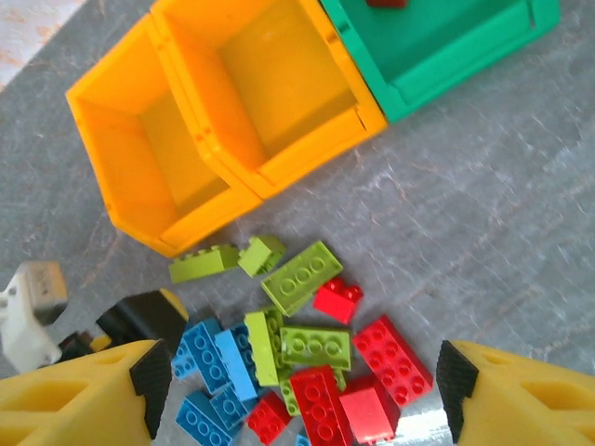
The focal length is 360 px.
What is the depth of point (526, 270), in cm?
26.4
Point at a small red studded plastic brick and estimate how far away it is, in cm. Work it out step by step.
Pixel: (383, 347)
Edge pixels: (375, 375), (411, 349)
Span in the image = √((411 - 375)² + (375 - 349)²) = 44 px
Real span ≈ 3.5 cm
Distance from the camera = focal length × real span / span in the image = 360 × 3.5 / 44 = 28.6 cm
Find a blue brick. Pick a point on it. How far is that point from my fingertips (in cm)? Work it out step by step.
Where the fingertips would meet: at (302, 356), depth ≈ 9.3 cm
Blue brick: at (232, 343), depth ≈ 32.9 cm
Forward = object depth - fingertip depth = 32.9 - 9.3 = 23.6 cm
Right of the fingertips ≈ -6.2 cm
Down from the fingertips ≈ 7.7 cm
Straight-line distance = √(forward² + right² + down²) = √(23.6² + (-6.2)² + 7.7²) = 25.6 cm
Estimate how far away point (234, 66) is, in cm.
35.5
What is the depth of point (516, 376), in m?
0.07
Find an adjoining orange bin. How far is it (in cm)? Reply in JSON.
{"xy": [168, 199], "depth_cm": 38.2}
